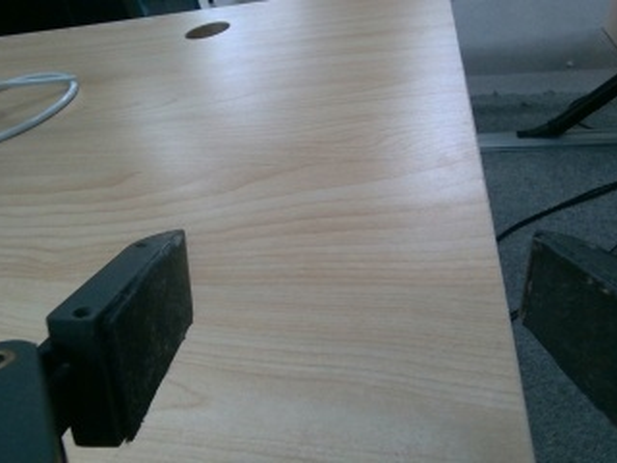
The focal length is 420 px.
Question: Say the depth of pixel (x=132, y=234). Use inches.
Answer: 8.6in

Question: How far is pixel (x=577, y=282) from pixel (x=6, y=53)? Use inches.
Answer: 25.9in

Question: How far is pixel (x=602, y=72) to pixel (x=525, y=423)? Use inches.
Answer: 71.6in

Question: Hey, which is nearer the camera, pixel (x=6, y=53) or pixel (x=602, y=72)?
Answer: pixel (x=6, y=53)

Question: Need depth of pixel (x=525, y=423) from the camera. Use inches.
Answer: 4.7in

Question: Find the depth of pixel (x=456, y=274). Use inches.
Answer: 6.4in

Question: Could you estimate how far pixel (x=577, y=282) is from the camera? Use inches.
Answer: 3.0in

